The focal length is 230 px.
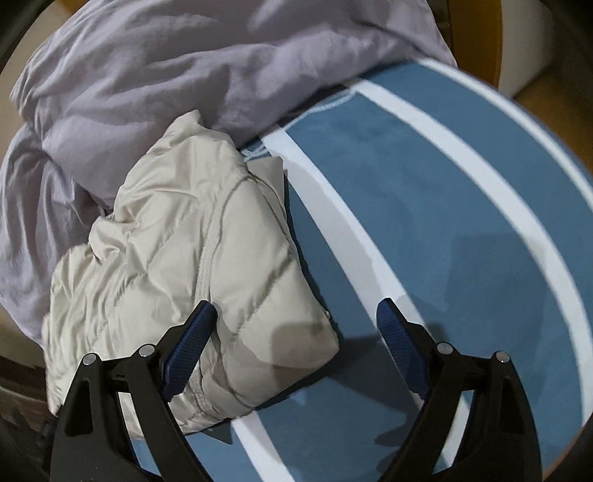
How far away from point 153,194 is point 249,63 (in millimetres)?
173

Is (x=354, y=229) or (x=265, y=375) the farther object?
(x=354, y=229)

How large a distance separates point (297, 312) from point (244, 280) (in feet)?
0.105

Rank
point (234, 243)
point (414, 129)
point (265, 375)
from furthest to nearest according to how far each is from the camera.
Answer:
point (414, 129)
point (234, 243)
point (265, 375)

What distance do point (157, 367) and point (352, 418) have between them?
0.411 feet

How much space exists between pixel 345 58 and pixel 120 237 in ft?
1.058

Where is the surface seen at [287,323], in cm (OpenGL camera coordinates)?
(-0.5, -4.0, -10.5)

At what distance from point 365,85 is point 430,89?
0.272 feet

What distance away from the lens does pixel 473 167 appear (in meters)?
0.145

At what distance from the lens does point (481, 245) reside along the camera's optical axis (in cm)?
12.5

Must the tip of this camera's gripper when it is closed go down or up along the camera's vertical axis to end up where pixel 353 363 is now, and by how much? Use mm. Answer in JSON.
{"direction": "down", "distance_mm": 43}

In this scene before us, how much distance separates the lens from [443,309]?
122mm

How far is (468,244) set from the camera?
0.424ft

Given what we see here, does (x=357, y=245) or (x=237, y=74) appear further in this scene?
(x=237, y=74)

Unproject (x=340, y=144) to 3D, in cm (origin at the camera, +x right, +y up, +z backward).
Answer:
(4.2, 9.2, -20.2)

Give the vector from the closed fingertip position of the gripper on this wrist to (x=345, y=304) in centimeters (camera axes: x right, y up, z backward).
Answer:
(3.2, -0.6, -1.9)

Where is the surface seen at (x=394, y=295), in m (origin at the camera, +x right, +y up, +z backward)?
(0.065, -0.036, -0.138)

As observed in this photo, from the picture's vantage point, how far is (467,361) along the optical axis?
0.059 metres

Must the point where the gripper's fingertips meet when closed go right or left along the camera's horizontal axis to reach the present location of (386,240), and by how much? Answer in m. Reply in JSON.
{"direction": "right", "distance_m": 0.063}

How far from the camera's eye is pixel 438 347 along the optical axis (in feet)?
0.224

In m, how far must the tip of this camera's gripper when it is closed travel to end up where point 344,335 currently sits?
0.042

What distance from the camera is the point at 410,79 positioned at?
208 mm

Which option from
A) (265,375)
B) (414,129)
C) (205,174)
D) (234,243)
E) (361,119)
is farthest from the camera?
(361,119)

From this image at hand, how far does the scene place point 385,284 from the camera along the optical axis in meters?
0.143

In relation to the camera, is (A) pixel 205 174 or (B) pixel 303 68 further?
(B) pixel 303 68

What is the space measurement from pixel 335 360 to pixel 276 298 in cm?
6.7

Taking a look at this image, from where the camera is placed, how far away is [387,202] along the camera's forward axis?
16.4 centimetres
